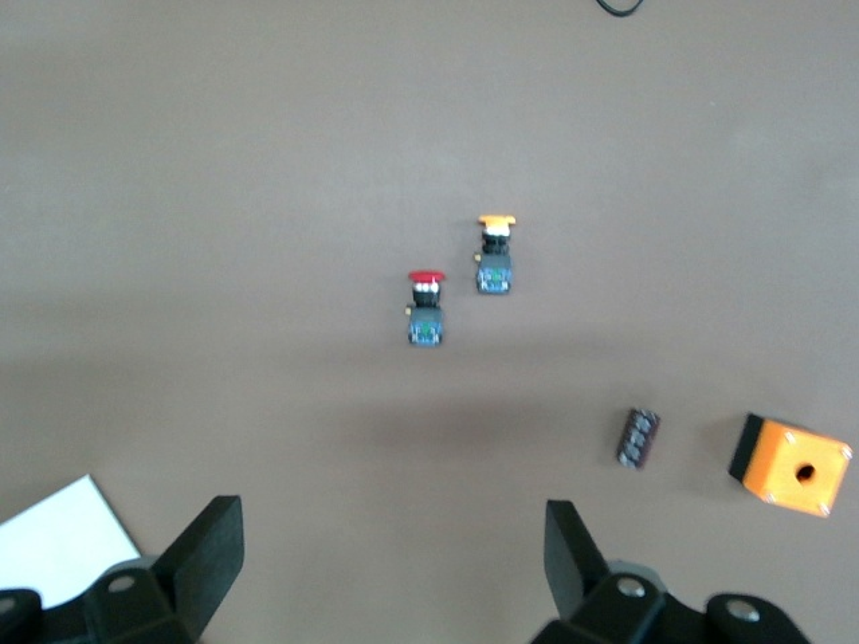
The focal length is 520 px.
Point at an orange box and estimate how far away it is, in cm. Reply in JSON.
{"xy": [792, 466], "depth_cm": 53.5}
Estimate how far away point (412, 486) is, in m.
0.607
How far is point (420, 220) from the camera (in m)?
0.565
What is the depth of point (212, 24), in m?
0.540
